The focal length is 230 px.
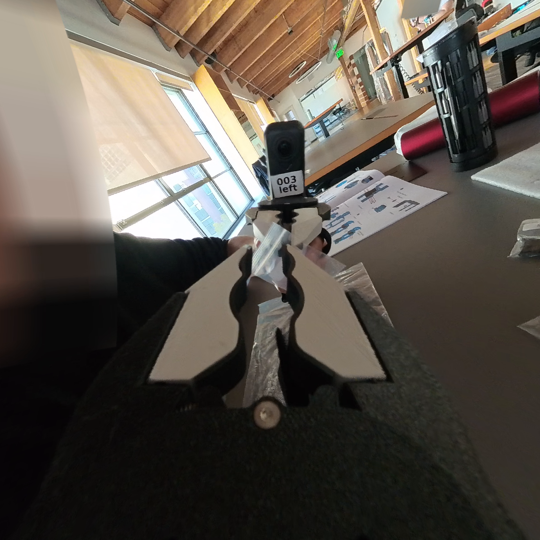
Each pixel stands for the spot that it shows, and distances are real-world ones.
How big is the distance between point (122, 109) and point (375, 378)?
3.25 meters

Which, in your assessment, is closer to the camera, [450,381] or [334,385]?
[334,385]

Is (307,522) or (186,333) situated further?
(186,333)

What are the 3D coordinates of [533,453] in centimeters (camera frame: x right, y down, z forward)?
(13.5, 9.4, 11.6)

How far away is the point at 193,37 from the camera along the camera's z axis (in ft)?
13.00

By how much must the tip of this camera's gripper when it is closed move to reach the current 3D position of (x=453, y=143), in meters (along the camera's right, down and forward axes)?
(0.288, -0.182, 0.201)

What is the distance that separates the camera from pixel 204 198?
138.08 inches

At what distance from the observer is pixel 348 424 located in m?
0.05

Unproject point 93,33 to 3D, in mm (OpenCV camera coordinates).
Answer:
(-1830, -2450, 2345)

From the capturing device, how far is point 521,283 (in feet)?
0.60

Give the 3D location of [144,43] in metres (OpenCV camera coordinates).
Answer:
(-1.765, -3.203, 3.199)

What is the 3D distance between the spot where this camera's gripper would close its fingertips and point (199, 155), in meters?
3.78

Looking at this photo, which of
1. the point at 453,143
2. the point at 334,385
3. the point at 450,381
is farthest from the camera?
the point at 453,143

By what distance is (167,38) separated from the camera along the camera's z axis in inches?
142.80

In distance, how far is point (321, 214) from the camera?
20.9cm

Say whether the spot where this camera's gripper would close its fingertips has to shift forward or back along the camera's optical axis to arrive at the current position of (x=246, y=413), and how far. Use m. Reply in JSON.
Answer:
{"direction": "back", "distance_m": 0.100}

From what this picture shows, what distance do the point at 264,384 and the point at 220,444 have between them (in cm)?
22.7

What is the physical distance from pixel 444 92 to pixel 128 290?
0.56 metres

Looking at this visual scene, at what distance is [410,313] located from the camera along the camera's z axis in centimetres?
21.9

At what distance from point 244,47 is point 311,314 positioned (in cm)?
697.0

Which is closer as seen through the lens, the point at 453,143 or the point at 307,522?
the point at 307,522

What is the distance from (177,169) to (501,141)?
2.96 m

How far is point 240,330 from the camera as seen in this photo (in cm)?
7.8

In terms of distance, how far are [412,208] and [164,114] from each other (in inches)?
143.53

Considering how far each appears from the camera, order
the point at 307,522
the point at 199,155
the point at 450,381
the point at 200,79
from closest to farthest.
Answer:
1. the point at 307,522
2. the point at 450,381
3. the point at 199,155
4. the point at 200,79

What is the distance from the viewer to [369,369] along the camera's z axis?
0.214ft

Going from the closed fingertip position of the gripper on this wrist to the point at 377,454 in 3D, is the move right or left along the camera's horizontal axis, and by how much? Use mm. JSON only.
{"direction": "right", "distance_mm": 22}
